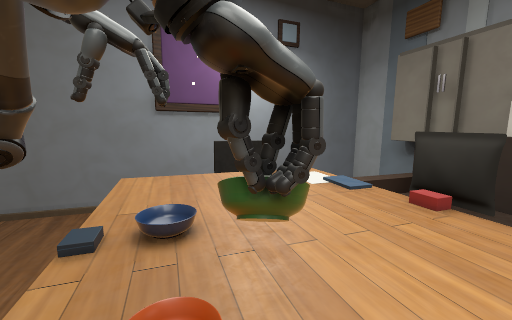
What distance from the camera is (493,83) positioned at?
7.346 feet

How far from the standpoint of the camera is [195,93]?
3.206m

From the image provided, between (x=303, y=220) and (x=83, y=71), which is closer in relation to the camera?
(x=83, y=71)

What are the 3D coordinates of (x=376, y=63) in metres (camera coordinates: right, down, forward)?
(1.885, -1.510, 3.792)

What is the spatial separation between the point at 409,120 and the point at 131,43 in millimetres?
3405

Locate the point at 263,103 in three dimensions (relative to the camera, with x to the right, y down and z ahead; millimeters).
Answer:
(112, -840, 3604)

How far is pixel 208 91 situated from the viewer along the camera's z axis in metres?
3.260

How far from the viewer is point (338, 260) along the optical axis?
0.554m

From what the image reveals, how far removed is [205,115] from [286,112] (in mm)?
3239

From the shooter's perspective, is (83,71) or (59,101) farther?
(59,101)

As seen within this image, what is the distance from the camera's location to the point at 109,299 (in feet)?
1.389

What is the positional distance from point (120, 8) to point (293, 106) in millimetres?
3533

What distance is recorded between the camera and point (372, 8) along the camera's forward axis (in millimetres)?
3823

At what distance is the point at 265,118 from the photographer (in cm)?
364.7

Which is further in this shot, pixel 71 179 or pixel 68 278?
pixel 71 179

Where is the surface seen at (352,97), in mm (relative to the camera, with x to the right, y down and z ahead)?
(1648, -1067, 4138)

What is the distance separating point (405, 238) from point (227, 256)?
489 millimetres

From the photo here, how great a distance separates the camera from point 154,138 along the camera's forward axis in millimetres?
3156

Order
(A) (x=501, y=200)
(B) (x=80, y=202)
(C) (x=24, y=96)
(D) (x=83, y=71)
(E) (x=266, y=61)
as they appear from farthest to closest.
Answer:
(B) (x=80, y=202)
(A) (x=501, y=200)
(C) (x=24, y=96)
(D) (x=83, y=71)
(E) (x=266, y=61)

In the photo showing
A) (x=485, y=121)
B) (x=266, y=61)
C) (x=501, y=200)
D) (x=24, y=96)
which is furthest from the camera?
(x=485, y=121)

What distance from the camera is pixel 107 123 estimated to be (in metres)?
2.952

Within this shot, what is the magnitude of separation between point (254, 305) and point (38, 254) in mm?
2463

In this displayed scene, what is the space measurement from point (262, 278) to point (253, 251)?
0.351 ft
